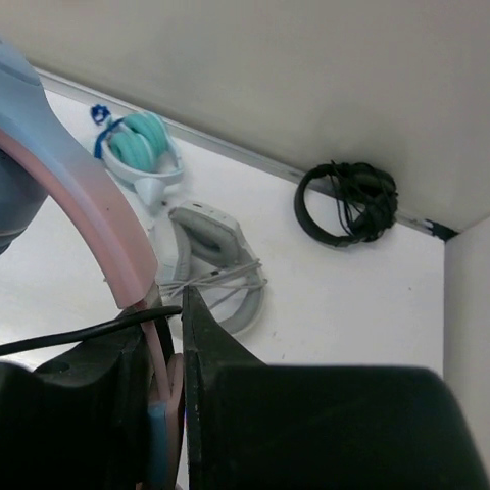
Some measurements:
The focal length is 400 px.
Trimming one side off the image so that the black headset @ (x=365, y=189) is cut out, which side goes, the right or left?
right
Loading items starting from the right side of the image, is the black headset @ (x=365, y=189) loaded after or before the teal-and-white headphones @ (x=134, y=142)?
before
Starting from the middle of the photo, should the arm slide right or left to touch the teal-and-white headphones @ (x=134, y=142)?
left
